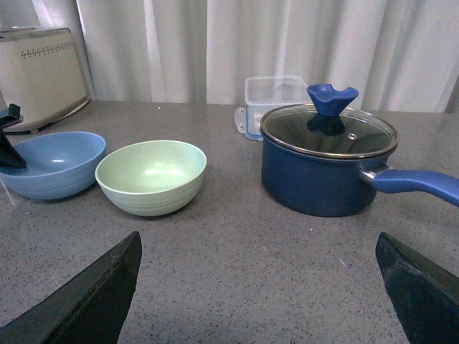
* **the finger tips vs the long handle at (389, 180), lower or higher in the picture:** lower
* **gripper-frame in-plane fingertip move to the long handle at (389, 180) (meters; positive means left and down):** (-0.15, 0.07)
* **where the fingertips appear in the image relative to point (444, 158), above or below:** below
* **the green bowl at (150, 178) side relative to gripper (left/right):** left
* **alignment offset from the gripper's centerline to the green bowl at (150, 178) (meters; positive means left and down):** (0.12, 0.14)
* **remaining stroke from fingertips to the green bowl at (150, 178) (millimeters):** 273
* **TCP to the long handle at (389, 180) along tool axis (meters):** 0.16
